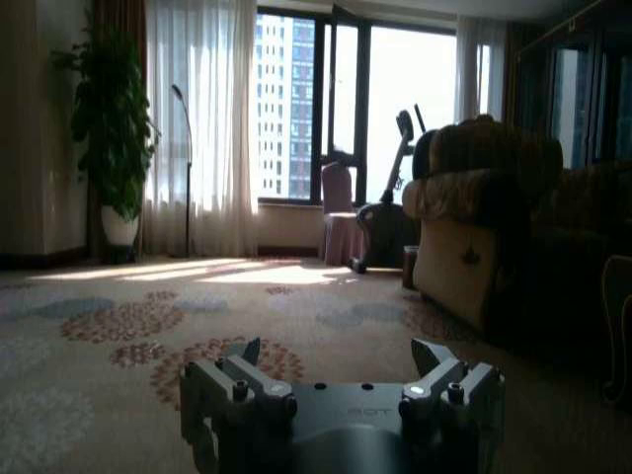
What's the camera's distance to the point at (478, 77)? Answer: 4128mm
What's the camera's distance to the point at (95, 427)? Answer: 918mm
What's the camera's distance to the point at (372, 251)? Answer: 3314mm
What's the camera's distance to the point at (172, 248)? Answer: 3704mm
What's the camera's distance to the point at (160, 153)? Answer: 3669mm
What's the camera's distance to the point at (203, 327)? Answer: 1656mm
